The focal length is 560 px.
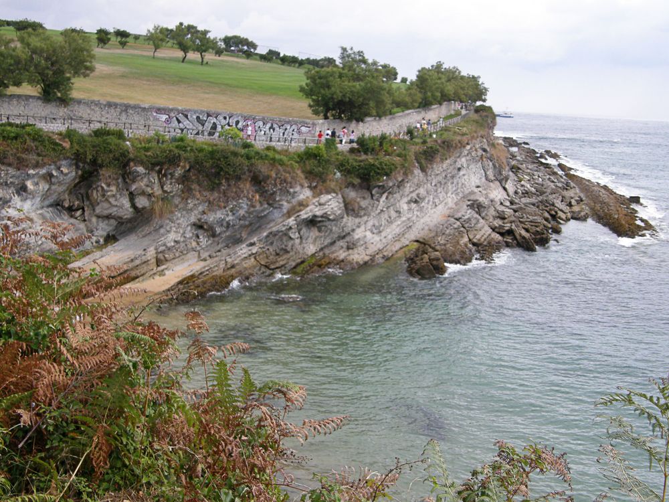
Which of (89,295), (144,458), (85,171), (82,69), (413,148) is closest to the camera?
(144,458)

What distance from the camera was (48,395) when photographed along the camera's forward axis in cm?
807

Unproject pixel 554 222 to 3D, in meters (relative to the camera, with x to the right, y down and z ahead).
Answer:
(21.68, -2.80, 55.53)

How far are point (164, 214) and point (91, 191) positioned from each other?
13.6ft

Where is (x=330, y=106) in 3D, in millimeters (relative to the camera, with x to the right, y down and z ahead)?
(-309, -12178, 47469)

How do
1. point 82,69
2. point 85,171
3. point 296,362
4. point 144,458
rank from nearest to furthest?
point 144,458, point 296,362, point 85,171, point 82,69

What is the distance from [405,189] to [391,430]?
27.4 m

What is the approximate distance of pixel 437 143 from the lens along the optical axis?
5038cm

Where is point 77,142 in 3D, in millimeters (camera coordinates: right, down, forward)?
(-14238, -6017, 31250)

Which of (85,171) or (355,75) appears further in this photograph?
(355,75)

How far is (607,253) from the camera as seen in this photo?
153 feet

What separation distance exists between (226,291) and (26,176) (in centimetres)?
1215

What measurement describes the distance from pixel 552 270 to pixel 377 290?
48.7 ft

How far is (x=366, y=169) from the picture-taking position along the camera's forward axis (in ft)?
135

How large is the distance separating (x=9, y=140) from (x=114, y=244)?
7541mm

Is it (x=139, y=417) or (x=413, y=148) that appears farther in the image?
(x=413, y=148)

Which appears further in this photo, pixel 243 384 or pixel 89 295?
pixel 89 295

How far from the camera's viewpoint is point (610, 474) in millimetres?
18047

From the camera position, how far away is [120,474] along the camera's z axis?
816cm

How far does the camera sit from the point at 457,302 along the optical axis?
3353 centimetres

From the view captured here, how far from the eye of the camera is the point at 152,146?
3366 centimetres

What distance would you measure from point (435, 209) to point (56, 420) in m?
41.6

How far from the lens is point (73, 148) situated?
3091 centimetres
